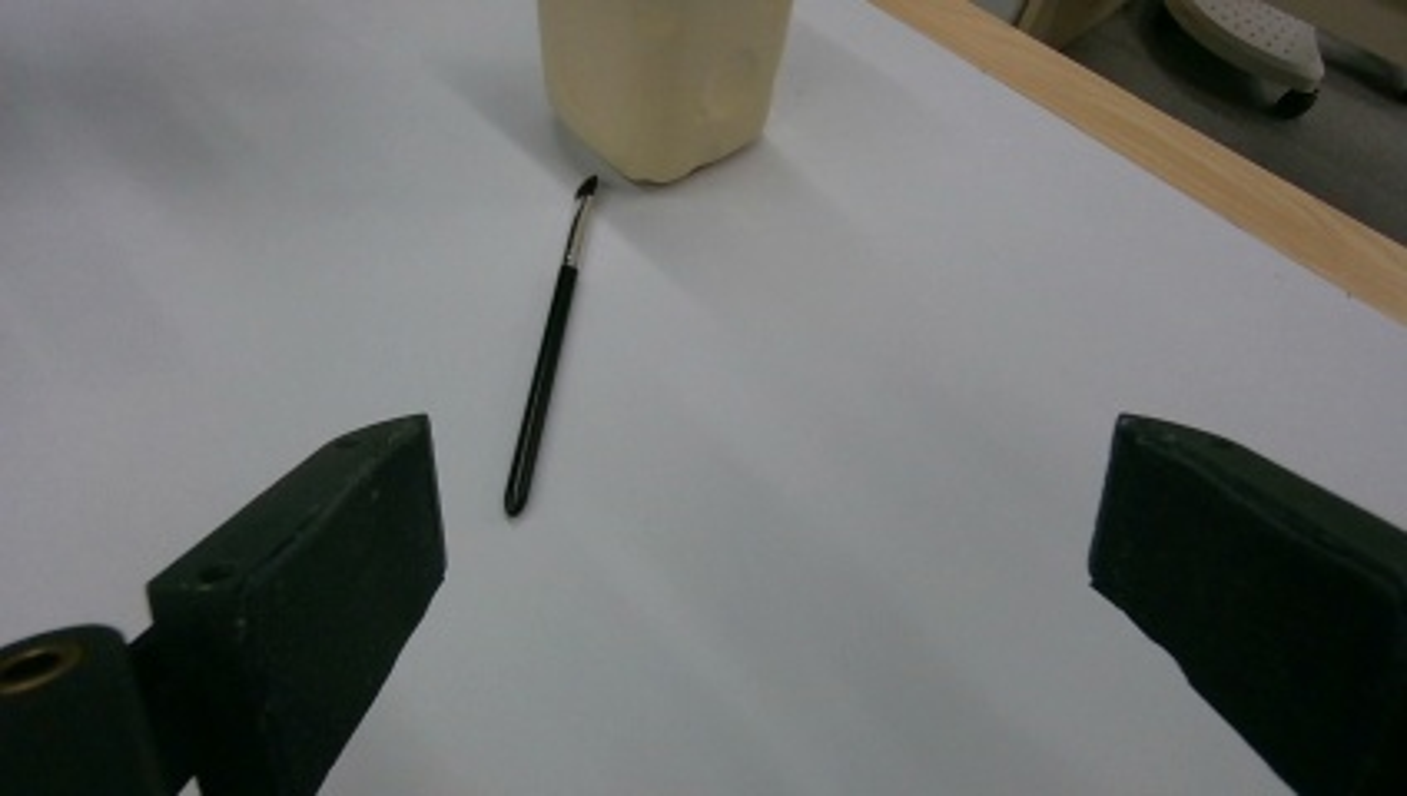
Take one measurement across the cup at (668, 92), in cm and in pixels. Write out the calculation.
Real span ≈ 9.5 cm
Edges: (549, 92), (771, 92)
Span in the image = 771 - 549 = 222 px
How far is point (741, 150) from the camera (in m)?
0.33
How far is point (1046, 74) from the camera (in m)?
0.42
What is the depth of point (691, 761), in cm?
19.4
